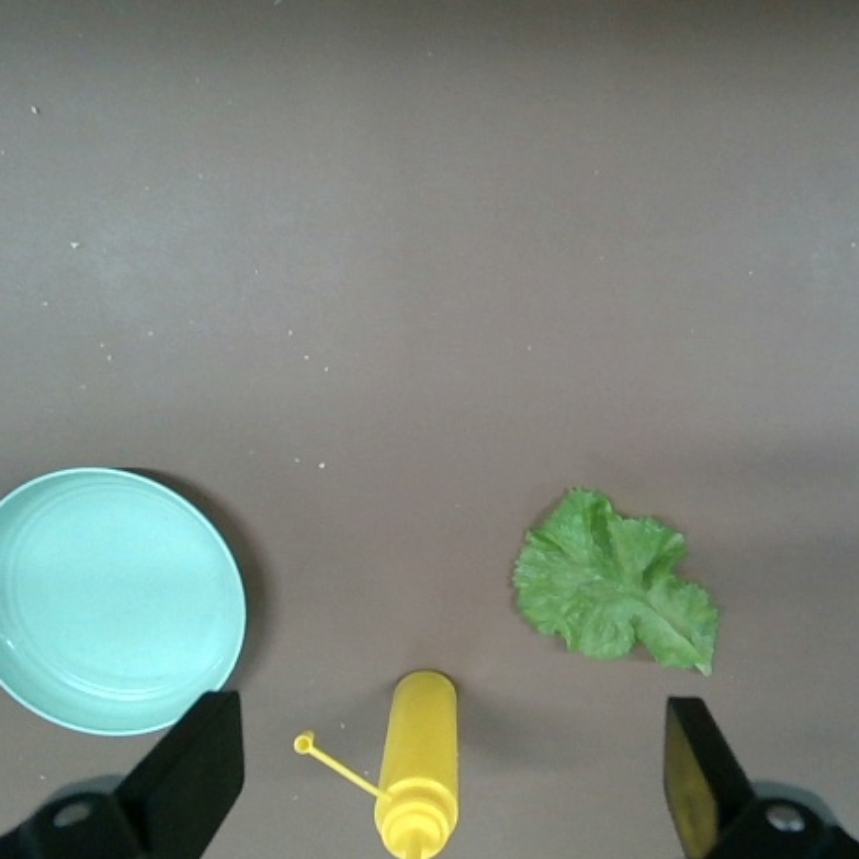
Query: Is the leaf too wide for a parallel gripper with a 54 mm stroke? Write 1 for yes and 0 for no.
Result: 1
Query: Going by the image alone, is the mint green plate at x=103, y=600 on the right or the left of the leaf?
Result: Left.
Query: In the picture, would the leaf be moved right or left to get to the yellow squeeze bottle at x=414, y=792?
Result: Left.
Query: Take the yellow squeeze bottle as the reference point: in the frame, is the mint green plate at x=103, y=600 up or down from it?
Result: Up.
